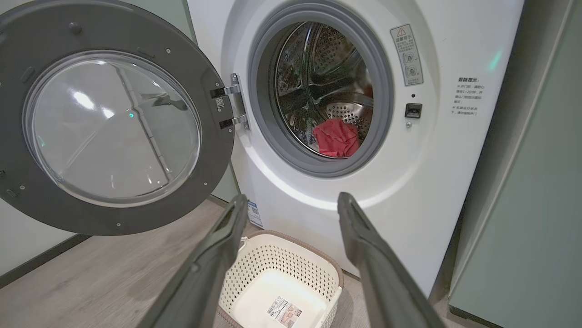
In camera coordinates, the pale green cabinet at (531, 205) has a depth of 28.9 cm.
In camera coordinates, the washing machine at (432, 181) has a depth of 35.1 cm.
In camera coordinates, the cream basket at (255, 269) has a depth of 64.0 cm.
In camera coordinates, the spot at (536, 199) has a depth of 28.3 cm.
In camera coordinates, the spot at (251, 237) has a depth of 61.0 cm.
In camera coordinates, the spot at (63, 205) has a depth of 39.7 cm.
